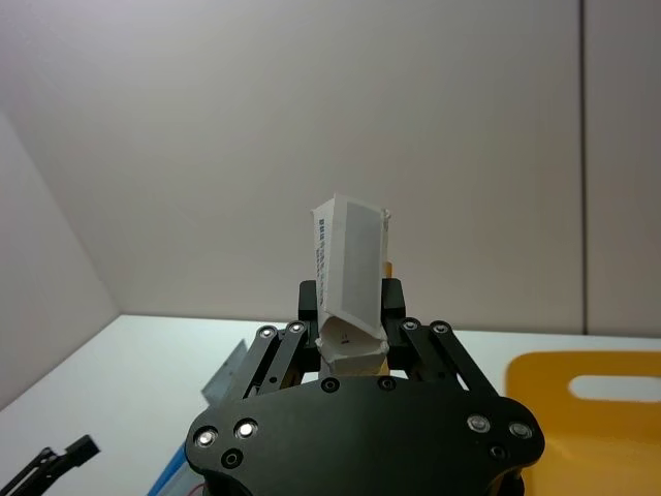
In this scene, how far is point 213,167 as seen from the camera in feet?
2.055

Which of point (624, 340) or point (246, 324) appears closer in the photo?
point (624, 340)

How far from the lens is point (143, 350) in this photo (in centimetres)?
80.7

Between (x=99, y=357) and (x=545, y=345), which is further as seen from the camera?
(x=99, y=357)

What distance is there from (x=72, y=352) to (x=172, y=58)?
0.679 m

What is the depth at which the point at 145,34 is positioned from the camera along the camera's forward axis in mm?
548

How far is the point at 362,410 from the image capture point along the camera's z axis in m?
0.111

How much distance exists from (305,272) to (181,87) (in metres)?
0.334

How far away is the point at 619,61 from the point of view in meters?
0.378

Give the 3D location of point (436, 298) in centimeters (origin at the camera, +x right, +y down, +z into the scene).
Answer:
(15.7, 7.7, 61.2)

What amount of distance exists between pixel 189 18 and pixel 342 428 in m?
0.561

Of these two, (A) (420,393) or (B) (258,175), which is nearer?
(A) (420,393)

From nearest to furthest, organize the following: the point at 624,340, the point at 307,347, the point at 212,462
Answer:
the point at 212,462, the point at 307,347, the point at 624,340

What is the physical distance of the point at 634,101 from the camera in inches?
15.45

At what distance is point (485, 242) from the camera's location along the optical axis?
21.04 inches

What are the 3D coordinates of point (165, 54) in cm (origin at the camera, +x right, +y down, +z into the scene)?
(-22.9, -26.5, 55.3)

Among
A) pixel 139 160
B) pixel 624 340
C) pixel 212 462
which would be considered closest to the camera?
pixel 212 462

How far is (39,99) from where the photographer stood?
0.682 metres

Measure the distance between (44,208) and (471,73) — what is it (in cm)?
83.4

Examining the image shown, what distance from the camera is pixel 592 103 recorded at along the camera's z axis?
406 mm

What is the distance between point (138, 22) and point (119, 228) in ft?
1.285

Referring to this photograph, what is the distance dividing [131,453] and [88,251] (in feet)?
1.530

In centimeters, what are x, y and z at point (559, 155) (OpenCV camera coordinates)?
(25.0, -10.1, 44.4)
